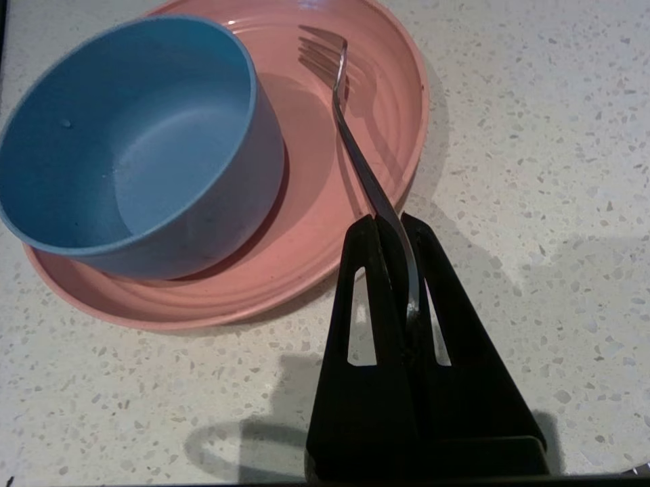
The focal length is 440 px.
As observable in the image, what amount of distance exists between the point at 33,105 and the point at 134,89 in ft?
0.15

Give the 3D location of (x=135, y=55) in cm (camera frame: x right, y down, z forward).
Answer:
(-9.1, -9.1, 21.9)

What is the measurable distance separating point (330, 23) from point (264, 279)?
14.7 centimetres

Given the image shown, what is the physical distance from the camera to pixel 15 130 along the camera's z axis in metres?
0.20

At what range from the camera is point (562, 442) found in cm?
14.7

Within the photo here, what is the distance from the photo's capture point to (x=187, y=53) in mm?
217

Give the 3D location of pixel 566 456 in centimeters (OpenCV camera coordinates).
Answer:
(8.4, 7.5, 14.5)

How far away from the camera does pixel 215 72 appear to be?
8.74 inches

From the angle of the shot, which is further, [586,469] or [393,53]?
[393,53]

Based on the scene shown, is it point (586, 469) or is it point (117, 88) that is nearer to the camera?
point (586, 469)

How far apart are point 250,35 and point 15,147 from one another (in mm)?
134

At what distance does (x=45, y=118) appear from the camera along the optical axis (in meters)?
0.21

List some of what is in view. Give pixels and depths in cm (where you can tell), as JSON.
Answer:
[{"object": "pink plate", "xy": [331, 210], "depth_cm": 20.6}, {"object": "blue bowl", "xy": [131, 141]}, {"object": "slim metal fork", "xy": [351, 145]}]

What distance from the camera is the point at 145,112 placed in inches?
9.53

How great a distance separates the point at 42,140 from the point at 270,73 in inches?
4.61

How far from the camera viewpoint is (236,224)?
0.595 feet

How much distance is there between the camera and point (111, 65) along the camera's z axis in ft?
0.72
